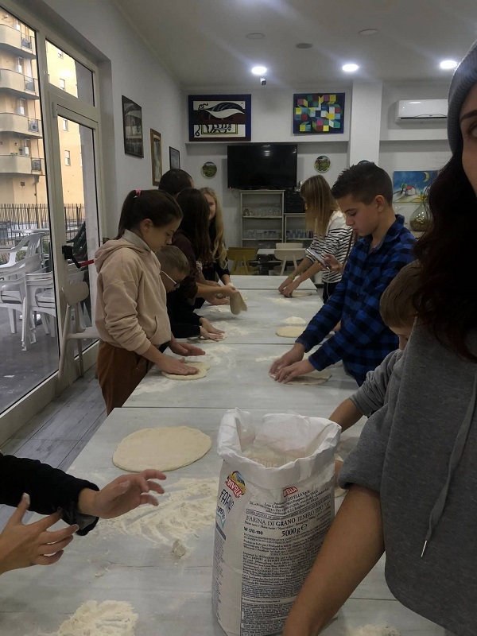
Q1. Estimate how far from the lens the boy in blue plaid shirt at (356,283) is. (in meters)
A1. 2.468 m.

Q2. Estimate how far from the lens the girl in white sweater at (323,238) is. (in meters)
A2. 4.058 m.

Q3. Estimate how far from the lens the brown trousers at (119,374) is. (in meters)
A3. 2.628 m.

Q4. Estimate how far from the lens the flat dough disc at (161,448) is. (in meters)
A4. 1.896 m.

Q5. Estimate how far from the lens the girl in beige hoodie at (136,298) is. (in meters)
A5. 2.510 m.

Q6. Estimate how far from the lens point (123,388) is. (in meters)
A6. 2.649 m.

